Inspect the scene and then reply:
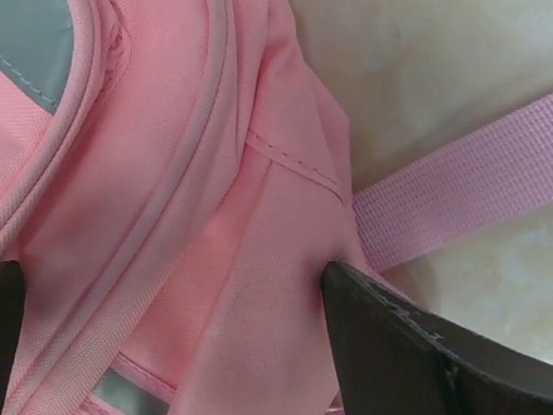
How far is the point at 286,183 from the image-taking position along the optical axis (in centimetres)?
14.2

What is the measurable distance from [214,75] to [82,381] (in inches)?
3.24

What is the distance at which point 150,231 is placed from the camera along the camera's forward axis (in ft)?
0.427

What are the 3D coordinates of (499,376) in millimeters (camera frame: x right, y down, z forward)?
(31, 24, 84)

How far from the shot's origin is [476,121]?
164 mm

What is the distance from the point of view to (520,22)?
0.154m

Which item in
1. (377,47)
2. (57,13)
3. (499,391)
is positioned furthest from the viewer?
(377,47)

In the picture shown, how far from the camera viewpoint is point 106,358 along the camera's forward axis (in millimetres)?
133

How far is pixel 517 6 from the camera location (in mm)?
154

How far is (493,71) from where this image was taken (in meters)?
0.160

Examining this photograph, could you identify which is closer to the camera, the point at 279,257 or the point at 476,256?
the point at 279,257

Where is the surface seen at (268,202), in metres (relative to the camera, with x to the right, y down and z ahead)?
(-0.002, -0.001, 0.140)

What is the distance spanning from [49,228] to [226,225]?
0.045 m

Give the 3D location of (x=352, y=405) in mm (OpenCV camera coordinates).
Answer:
(16, 44, 126)

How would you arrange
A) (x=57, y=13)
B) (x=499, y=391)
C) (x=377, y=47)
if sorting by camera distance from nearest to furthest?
(x=499, y=391), (x=57, y=13), (x=377, y=47)

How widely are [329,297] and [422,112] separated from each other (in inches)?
2.50

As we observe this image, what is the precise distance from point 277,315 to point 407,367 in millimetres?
47

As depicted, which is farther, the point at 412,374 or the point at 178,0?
the point at 178,0

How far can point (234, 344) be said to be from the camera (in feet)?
0.441

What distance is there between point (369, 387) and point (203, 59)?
0.082 metres

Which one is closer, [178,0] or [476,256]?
[178,0]

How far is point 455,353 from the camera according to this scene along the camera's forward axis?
94mm
